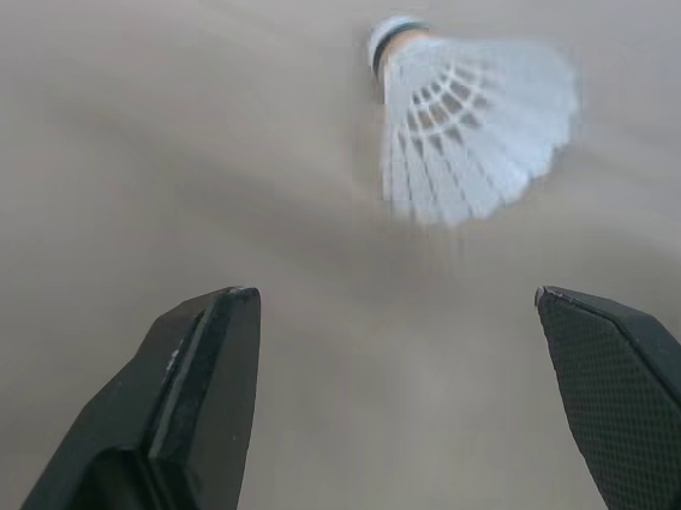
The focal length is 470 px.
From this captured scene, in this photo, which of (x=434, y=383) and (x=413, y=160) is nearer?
(x=434, y=383)

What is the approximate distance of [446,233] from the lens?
0.170m

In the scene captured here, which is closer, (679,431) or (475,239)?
(679,431)

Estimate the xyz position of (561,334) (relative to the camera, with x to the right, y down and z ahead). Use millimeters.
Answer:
(43, 16, 91)

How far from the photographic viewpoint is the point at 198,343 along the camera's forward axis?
69mm

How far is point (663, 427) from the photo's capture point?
2.40 inches

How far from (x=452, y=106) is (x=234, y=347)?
0.490ft

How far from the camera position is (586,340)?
0.265 ft

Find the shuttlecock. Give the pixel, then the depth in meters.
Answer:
[471,126], 0.187 meters

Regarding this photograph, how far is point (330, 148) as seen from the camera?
18.1cm

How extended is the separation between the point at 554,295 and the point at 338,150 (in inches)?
4.30

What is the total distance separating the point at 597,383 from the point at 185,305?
0.231 ft

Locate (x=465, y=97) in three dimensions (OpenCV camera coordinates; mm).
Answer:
(51, -64, 192)

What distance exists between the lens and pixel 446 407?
0.119 metres

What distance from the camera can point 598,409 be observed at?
0.077 meters

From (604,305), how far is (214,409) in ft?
0.218

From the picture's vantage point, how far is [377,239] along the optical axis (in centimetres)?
16.4

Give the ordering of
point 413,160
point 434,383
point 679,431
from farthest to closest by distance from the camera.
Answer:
1. point 413,160
2. point 434,383
3. point 679,431
